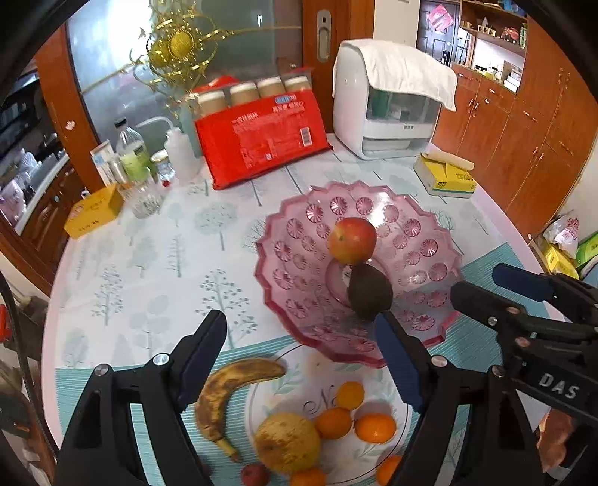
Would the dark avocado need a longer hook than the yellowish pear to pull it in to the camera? yes
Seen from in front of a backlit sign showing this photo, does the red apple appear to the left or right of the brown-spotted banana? right
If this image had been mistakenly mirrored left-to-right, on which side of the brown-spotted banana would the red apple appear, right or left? left
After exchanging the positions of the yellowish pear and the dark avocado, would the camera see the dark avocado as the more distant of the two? no
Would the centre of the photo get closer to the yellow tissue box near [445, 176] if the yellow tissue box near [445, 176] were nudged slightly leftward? yes
